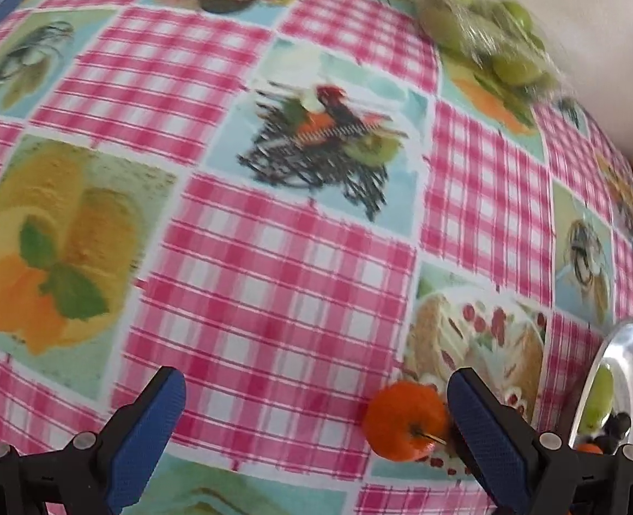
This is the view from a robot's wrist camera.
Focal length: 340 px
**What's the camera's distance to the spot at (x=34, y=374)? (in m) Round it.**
0.11 m

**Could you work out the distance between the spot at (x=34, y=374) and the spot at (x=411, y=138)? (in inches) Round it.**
10 in

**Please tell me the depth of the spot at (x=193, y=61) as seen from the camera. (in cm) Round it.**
18 cm

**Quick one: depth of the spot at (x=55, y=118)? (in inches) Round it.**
6 in

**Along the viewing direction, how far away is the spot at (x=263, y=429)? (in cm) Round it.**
13 cm

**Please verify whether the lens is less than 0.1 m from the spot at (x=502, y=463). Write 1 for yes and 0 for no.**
1

